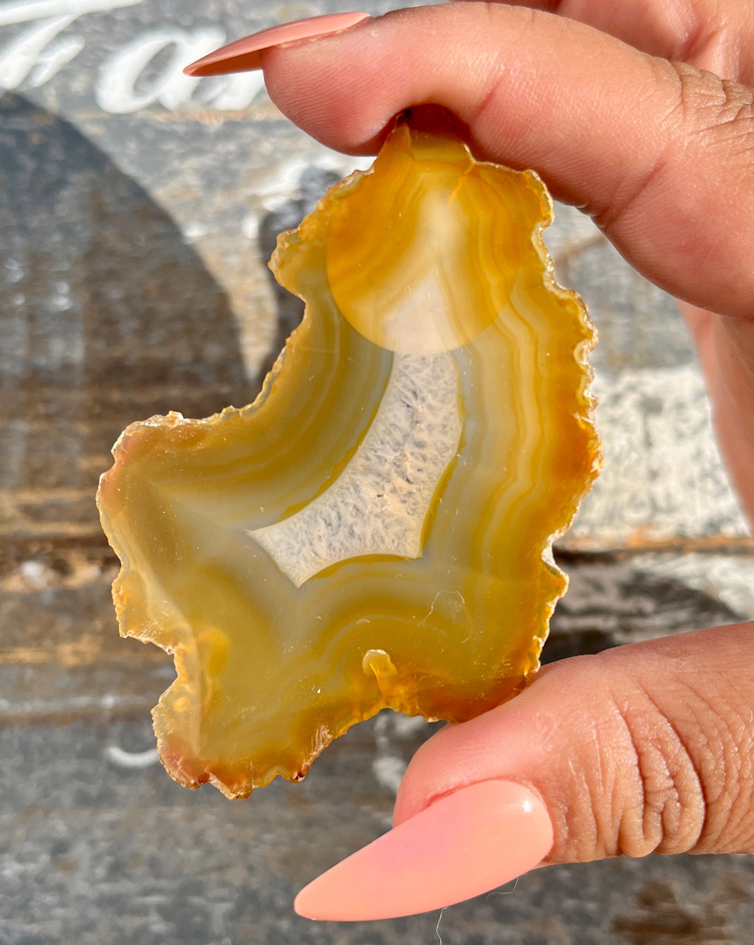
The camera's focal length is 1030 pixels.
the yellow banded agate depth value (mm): 108
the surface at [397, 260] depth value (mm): 105
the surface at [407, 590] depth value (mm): 108
